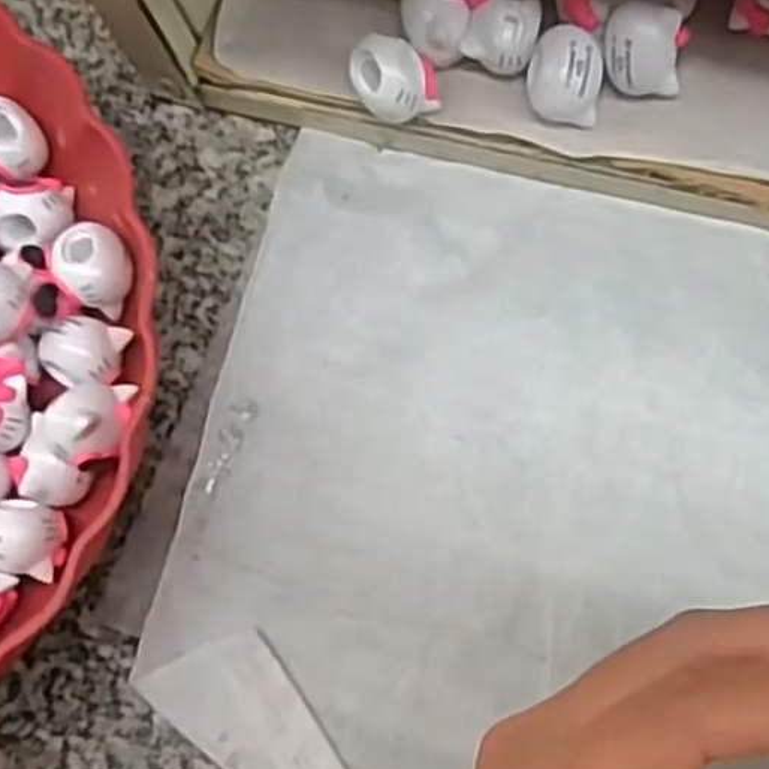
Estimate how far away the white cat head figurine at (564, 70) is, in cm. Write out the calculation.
Endpoints: (565, 24), (565, 127)
Physical span: about 3.0 cm
Span in the image = 127 - 24 = 103 px
Focal length: about 1000 px
Depth = focal length * physical span / span in the image = 1000 * 3.0 / 103 = 29.1 cm
